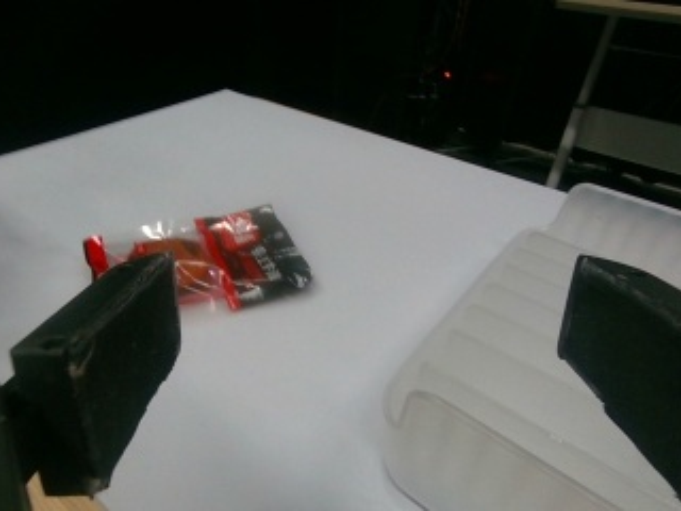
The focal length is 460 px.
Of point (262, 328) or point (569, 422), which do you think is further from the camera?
point (262, 328)

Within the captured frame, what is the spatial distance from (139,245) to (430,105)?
182.7 centimetres

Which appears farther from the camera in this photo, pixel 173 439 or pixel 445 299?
pixel 445 299

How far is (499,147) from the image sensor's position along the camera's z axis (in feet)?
7.07

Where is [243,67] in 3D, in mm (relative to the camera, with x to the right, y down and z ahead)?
(-335, -651, 1581)

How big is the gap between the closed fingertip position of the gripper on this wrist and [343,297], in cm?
24.2

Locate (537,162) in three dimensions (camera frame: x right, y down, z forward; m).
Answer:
(0.870, -0.411, 2.079)

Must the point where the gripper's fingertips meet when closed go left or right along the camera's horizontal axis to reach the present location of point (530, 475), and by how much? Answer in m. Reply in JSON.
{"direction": "right", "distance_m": 0.061}

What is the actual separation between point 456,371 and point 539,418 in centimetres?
4.1

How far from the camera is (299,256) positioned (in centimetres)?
36.2

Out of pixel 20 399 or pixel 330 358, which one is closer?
pixel 20 399

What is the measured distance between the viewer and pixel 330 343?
0.31 m

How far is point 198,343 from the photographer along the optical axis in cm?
30.5

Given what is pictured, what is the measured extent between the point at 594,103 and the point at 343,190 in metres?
1.53

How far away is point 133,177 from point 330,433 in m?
0.36

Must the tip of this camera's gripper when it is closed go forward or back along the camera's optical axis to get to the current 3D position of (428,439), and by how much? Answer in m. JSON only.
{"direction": "forward", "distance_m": 0.074}

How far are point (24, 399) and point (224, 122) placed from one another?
2.017 ft

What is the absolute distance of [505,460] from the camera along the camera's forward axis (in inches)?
6.46

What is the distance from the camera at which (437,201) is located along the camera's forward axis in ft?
1.59

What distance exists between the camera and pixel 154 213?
432mm

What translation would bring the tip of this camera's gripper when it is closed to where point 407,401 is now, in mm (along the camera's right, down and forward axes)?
(21, 50, 68)

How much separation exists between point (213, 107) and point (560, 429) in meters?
0.62

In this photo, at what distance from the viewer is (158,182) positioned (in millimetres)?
484

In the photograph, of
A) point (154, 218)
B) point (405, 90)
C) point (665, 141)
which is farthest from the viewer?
point (405, 90)

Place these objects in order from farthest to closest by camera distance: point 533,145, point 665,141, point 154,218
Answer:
point 533,145 → point 665,141 → point 154,218

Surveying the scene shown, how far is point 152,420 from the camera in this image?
25.6cm

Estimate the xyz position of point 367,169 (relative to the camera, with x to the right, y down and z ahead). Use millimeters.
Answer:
(30, -99, 534)
